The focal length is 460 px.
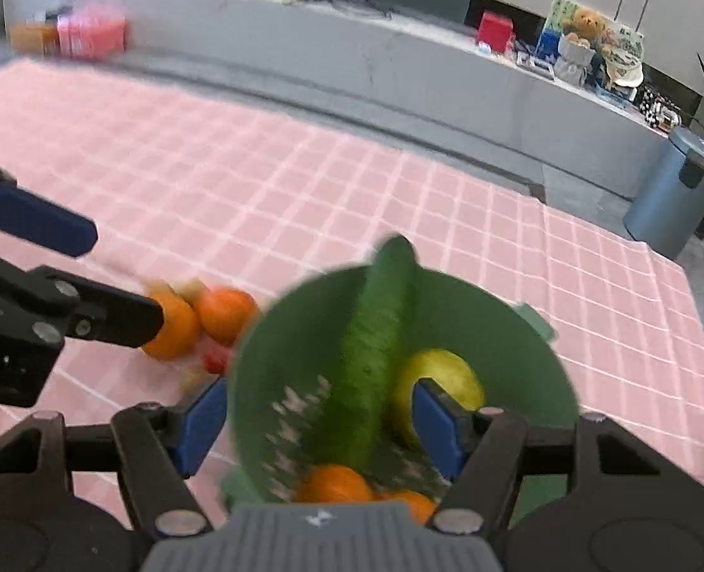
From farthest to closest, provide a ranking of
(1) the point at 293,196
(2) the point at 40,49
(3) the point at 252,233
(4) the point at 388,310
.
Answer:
1. (2) the point at 40,49
2. (1) the point at 293,196
3. (3) the point at 252,233
4. (4) the point at 388,310

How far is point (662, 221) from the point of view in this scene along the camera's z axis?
128.3cm

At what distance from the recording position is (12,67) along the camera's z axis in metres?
0.609

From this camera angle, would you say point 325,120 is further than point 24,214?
Yes

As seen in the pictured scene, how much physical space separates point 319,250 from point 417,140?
49.27 inches

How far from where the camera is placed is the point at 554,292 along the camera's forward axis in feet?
1.446

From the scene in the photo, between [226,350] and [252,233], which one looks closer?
[226,350]

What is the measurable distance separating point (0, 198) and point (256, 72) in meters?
1.821

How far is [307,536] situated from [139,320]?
11.7 centimetres

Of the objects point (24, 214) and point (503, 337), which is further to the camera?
point (503, 337)

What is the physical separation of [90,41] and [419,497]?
6.973ft

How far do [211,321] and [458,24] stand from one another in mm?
1812

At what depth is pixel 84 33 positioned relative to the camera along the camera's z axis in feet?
5.188

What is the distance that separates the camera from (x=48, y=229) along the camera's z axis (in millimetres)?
157

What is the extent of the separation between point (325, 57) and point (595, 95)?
3.349 ft

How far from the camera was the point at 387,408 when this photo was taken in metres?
0.268

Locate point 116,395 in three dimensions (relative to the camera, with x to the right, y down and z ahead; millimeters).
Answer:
(-152, 73, 276)

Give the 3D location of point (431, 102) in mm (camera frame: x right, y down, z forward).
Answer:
(296, -666, 1623)

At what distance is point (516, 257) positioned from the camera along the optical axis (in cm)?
46.8

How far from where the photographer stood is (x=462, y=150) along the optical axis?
156.8cm

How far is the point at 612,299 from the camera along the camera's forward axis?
45.3 centimetres

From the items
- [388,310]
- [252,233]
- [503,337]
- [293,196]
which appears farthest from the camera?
[293,196]

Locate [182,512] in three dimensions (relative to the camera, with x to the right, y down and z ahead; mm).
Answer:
(-24, 33, 60)
